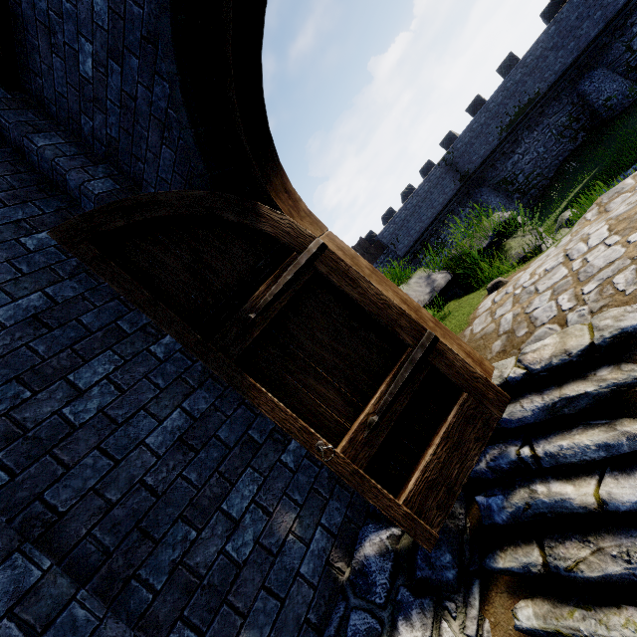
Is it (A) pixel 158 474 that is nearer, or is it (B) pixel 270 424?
(A) pixel 158 474

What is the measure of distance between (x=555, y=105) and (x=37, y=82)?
28.4m

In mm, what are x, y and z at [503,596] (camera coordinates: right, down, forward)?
(1308, 1970, 2256)

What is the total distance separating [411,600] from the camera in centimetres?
221

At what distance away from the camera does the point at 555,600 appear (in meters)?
2.06

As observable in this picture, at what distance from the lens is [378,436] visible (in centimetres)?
235

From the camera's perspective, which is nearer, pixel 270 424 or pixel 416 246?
pixel 270 424

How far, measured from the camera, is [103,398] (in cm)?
240

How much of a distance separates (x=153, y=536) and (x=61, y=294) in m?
2.07

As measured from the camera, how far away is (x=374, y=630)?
2.13 meters

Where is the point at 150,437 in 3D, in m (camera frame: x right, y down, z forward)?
(-1.27, 0.90, 2.41)

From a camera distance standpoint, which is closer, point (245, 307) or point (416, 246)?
point (245, 307)

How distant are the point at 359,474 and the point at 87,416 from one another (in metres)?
2.00

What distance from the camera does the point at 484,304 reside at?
479cm

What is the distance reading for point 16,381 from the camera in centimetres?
221

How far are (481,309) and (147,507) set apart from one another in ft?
15.0

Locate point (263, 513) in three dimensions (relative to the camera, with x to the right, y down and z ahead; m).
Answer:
(-0.43, 1.51, 2.47)

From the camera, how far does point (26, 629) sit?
4.82 ft

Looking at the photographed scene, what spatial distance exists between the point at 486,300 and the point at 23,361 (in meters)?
5.45

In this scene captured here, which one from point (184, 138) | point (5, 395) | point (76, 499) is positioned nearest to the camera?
point (76, 499)

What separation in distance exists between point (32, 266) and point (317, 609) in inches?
139

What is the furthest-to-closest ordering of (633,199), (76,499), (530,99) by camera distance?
1. (530,99)
2. (633,199)
3. (76,499)

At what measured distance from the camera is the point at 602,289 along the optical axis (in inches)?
108
